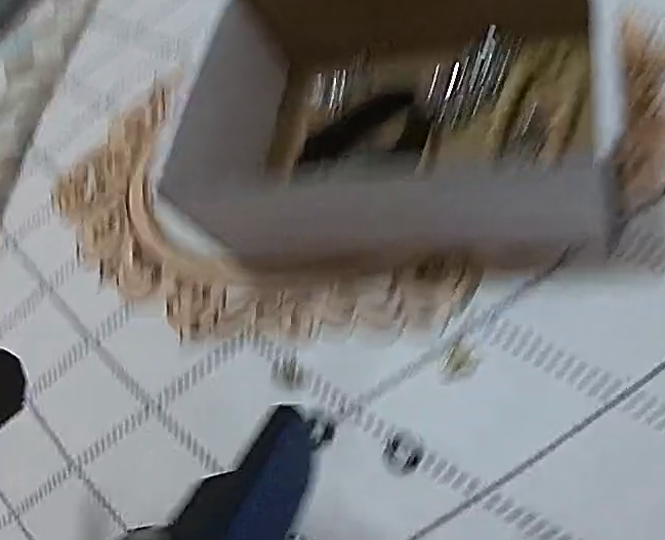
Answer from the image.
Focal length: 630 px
- depth of point (637,63) relative to point (528,218), how much more
[a] 4.2cm [b] 6.8cm
- a
- how far away is point (283,335) from the camera in this shot
[a] 15.5cm [b] 8.6cm [c] 27.9cm
- c
- Report the depth value at point (319,437).
[a] 51.8cm [b] 12.3cm [c] 25.3cm
- c
- Please give distance of point (589,215) from point (528,218).
[a] 2.2cm [b] 4.3cm
- a
- closest to cam between point (589,215) and point (460,135)?
[a] point (460,135) [b] point (589,215)
- b
- Checking: how far is point (574,51) from my camera right now?
[a] 53.4cm [b] 13.6cm [c] 26.9cm [d] 105.9cm
- c
